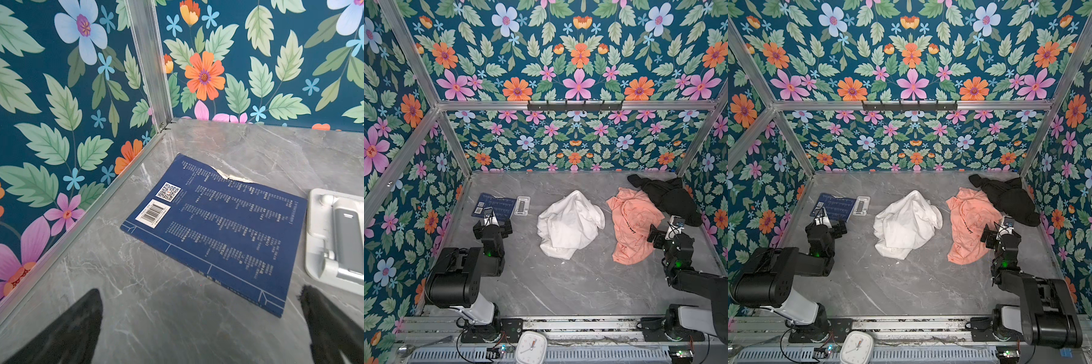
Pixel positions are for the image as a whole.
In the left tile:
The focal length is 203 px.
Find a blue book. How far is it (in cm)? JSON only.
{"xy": [218, 227], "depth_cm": 22.5}
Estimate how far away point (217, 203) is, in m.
0.25
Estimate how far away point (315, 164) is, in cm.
30.5
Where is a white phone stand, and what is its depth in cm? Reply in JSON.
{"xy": [345, 243], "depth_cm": 18.5}
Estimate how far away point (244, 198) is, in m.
0.25
